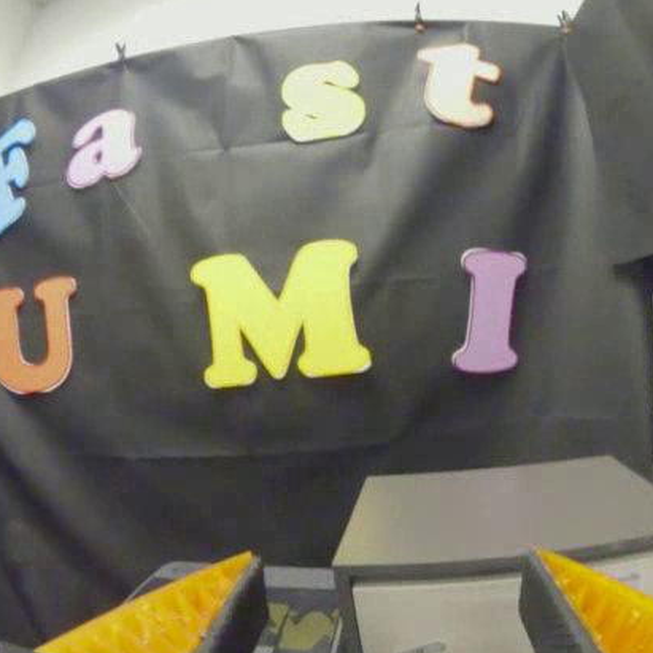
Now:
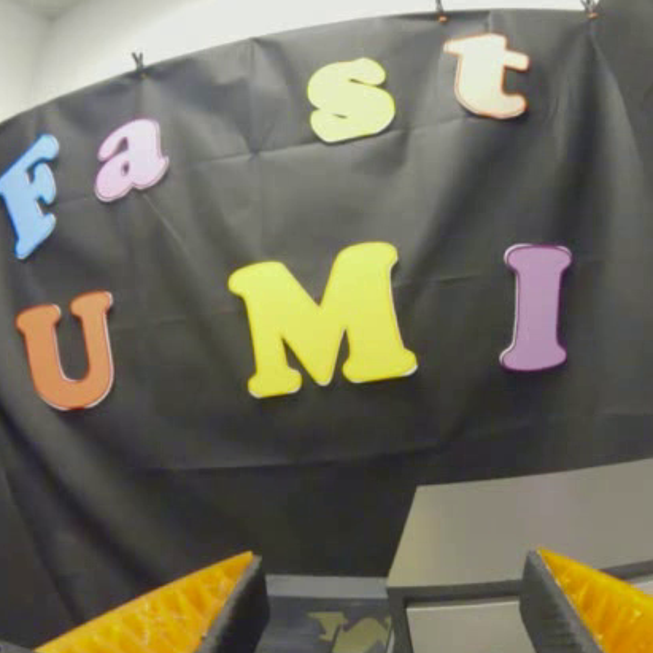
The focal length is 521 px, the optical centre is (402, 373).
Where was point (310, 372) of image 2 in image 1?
[266, 365]
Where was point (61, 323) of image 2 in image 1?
[23, 306]
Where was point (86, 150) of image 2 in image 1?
[62, 136]
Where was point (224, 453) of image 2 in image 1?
[178, 442]
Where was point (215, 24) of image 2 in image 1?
[199, 19]
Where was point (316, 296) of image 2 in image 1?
[276, 290]
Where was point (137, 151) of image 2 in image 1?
[111, 140]
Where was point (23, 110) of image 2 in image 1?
[3, 94]
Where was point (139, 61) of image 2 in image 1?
[121, 52]
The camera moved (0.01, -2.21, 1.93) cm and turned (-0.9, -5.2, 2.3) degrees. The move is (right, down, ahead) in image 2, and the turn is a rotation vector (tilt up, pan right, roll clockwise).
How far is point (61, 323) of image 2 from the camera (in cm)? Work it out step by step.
In image 1: (23, 306)
Lens distortion: too large to triangulate
Depth ≈ 98.8 cm
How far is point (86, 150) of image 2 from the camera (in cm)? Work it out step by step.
In image 1: (62, 136)
Lens distortion: too large to triangulate
Depth ≈ 94.6 cm
